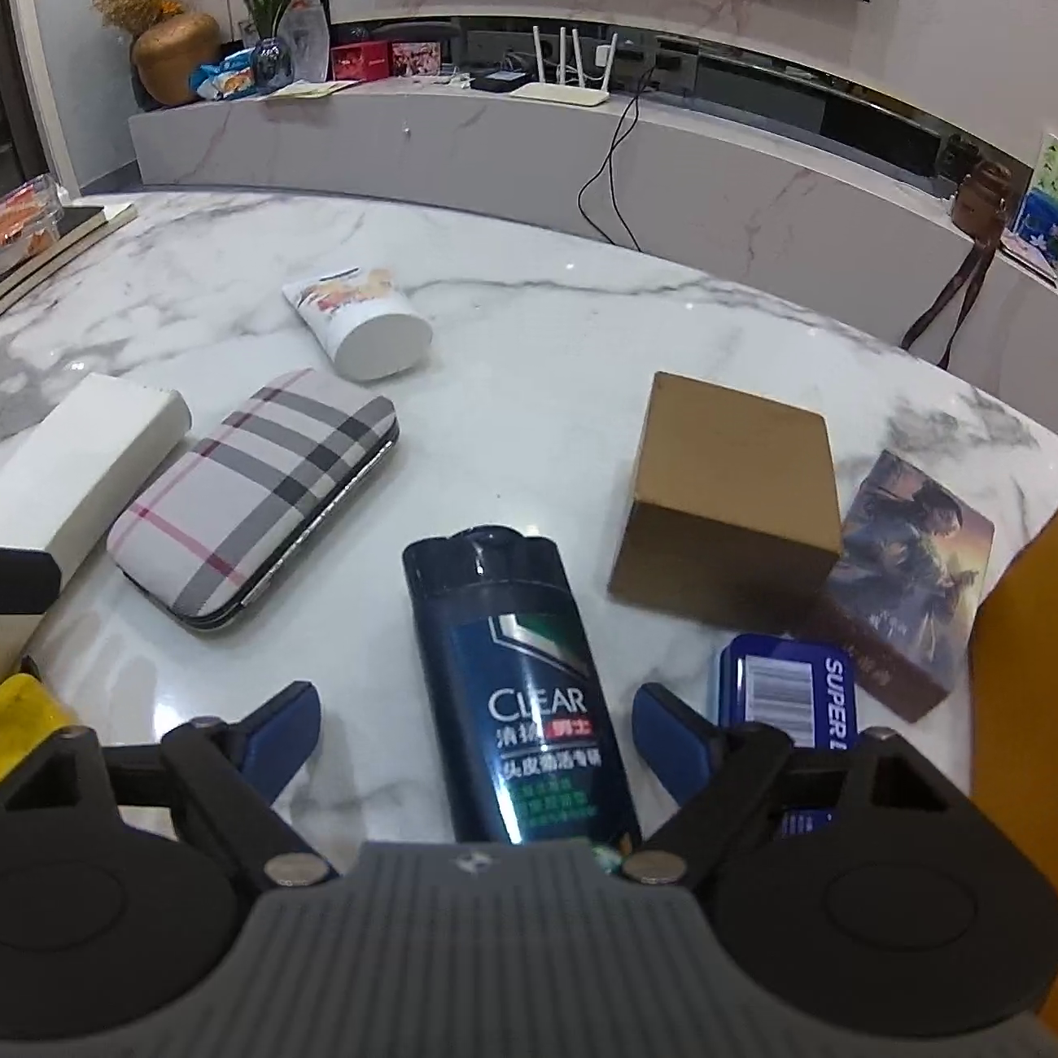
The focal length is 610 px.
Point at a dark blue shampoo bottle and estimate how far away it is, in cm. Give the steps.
Pixel: (513, 676)
Edges: (431, 711), (599, 679)
Size in the image = √((599 − 431)² + (711 − 679)²) = 171 px
Real size ≈ 3.9 cm
Distance = focal length × real size / size in the image = 610 × 3.9 / 171 = 13.9 cm
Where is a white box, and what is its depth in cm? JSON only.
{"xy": [81, 473], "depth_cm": 17.7}
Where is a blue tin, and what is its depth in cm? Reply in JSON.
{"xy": [789, 684], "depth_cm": 14.3}
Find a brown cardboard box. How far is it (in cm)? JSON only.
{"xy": [732, 481], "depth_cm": 14.8}
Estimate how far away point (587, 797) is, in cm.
11.4
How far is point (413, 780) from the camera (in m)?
0.149
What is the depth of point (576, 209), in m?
1.152
